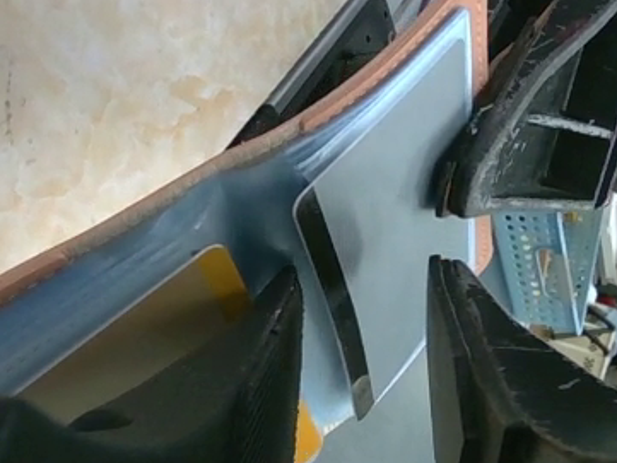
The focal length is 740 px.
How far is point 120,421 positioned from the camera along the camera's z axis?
76mm

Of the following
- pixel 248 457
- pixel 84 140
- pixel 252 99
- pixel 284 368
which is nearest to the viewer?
pixel 248 457

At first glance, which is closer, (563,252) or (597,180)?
(597,180)

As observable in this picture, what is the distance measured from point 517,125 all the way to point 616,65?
53mm

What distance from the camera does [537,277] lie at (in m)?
0.857

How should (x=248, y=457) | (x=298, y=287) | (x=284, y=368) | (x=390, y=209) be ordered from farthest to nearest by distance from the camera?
(x=390, y=209) → (x=298, y=287) → (x=284, y=368) → (x=248, y=457)

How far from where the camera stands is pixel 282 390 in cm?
10.9

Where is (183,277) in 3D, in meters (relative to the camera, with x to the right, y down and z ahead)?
(-0.020, 0.007, 0.124)

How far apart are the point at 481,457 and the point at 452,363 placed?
25 millimetres

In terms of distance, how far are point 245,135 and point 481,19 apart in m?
0.288

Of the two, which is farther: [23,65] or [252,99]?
[252,99]

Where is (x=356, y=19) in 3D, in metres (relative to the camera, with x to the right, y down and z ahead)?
(0.036, -0.158, 0.540)

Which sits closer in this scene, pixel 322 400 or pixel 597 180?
pixel 322 400

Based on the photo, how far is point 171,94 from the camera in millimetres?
378

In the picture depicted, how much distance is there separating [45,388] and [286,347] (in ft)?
0.115

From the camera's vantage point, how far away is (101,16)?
0.334m

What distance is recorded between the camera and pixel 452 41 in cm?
14.5

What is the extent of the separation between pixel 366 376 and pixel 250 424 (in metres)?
0.094

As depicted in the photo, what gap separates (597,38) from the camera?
8.11 inches

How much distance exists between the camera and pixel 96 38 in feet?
1.096

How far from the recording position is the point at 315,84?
1.588 ft

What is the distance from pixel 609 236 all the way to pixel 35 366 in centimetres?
138.8

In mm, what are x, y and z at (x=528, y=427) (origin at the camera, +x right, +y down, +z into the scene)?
(22, 19, 72)
